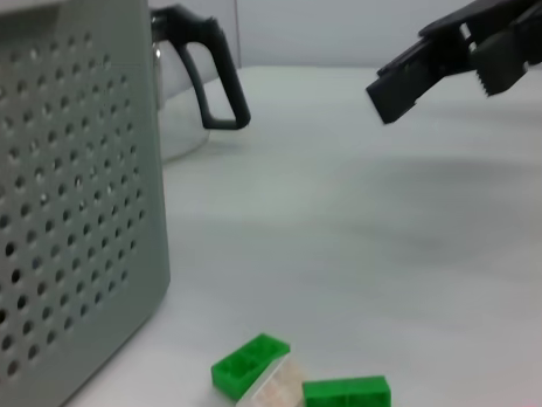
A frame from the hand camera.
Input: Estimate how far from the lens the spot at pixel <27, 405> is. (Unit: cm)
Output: 25.3 cm
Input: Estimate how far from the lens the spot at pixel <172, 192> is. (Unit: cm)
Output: 51.0 cm
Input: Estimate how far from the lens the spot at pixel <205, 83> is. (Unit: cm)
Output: 84.5 cm
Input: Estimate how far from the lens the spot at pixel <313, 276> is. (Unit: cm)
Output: 37.9 cm
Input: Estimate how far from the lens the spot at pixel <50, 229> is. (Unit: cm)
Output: 25.5 cm
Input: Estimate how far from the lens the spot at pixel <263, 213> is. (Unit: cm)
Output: 46.5 cm
